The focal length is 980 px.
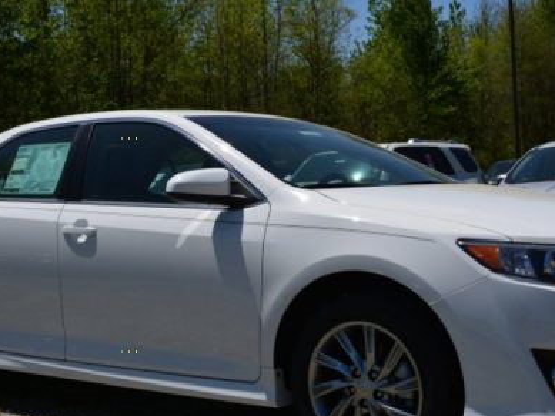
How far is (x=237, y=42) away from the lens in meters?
38.5

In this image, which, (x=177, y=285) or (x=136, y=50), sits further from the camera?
(x=136, y=50)

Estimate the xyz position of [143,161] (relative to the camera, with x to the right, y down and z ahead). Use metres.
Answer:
(-0.68, -0.23, 4.97)

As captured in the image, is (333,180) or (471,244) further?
(333,180)

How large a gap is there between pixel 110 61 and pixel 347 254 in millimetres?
30809

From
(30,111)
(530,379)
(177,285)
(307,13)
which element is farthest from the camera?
(307,13)

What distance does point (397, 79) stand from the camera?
45368 millimetres

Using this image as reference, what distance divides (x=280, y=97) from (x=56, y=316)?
34593 mm

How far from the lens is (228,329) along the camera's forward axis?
432 centimetres

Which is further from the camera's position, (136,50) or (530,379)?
(136,50)

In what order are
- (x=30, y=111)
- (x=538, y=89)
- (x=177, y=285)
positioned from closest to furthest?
(x=177, y=285) → (x=30, y=111) → (x=538, y=89)

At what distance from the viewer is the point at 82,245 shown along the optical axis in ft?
16.0

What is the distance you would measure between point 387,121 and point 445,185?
1597 inches

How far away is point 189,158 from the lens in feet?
15.6

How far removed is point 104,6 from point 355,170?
2958 cm

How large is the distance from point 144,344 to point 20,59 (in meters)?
28.2

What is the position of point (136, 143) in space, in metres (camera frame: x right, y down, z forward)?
(-0.72, -0.33, 5.03)

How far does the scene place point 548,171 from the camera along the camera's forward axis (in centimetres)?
1167

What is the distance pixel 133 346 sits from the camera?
469 cm

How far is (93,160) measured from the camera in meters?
5.16

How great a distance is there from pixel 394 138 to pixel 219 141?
41083mm

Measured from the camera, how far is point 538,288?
3.63m

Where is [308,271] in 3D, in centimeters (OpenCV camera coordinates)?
(13, 26, 406)
